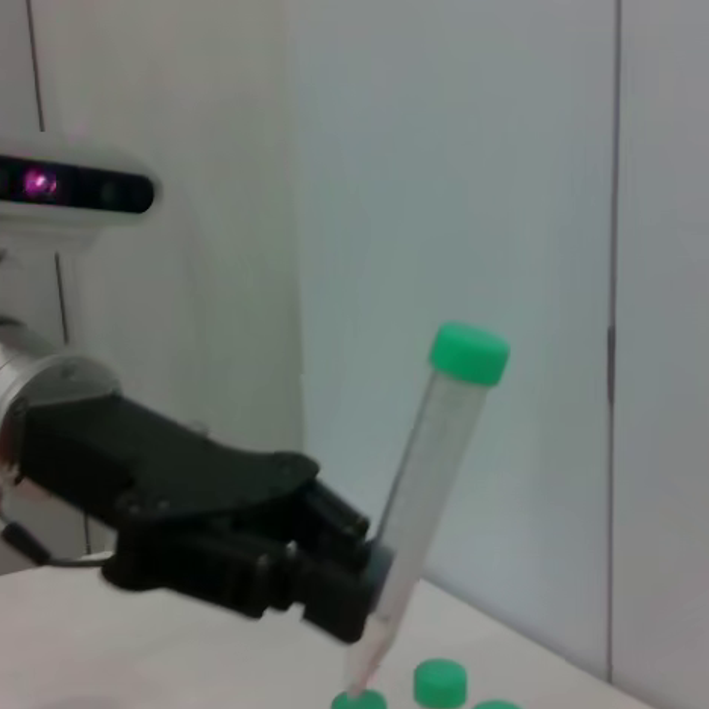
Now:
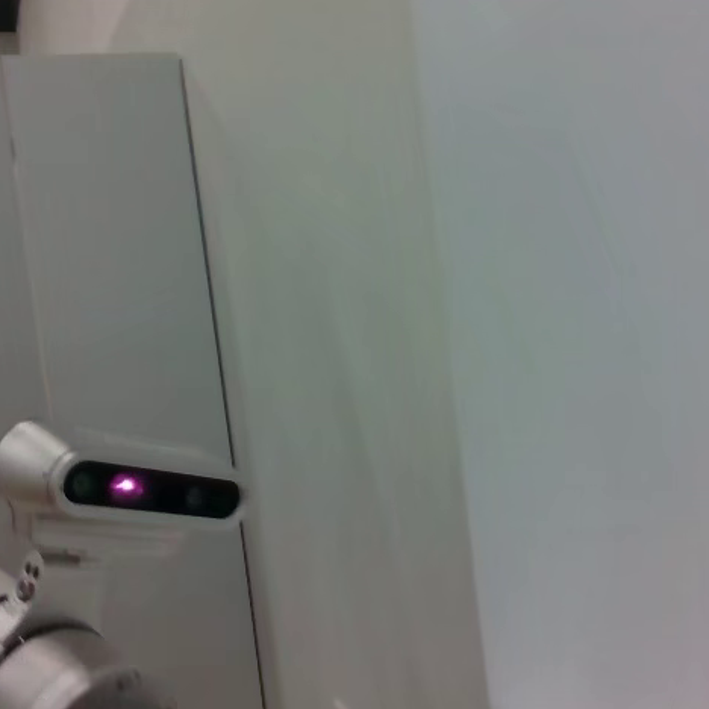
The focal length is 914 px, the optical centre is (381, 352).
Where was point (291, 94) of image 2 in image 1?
out of view
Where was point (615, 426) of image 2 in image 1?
[440, 249]
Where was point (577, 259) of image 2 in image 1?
[419, 93]
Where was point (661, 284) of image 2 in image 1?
[489, 117]
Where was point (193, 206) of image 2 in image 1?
[25, 26]
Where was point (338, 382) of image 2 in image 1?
[179, 218]
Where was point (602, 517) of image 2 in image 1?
[421, 332]
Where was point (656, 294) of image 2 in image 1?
[485, 127]
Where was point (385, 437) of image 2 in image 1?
[225, 272]
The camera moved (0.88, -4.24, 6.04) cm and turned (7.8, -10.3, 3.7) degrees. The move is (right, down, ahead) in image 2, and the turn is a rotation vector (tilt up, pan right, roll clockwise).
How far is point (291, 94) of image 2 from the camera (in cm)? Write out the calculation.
Match in image 1: out of view, so can't triangulate
Depth by eye ≈ 139.8 cm
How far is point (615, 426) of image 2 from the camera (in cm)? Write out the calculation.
Match in image 1: (440, 249)
Lens distortion: small
Without the rotation = (440, 249) rotated by (-7.8, 10.3, -3.7) degrees = (605, 364)
Parallax in y = 364 - 426 = -62 px
Pixels from centre = 364 - 352 = 12 px
Depth = (focal length * move down - pixels from centre * move ahead) / parallax = (914 * (-4.24) - 12 * 6.04) / (-62) = (-3875.36 - 72.48) / (-62) = -3947.84 / (-62) = 63.7 cm
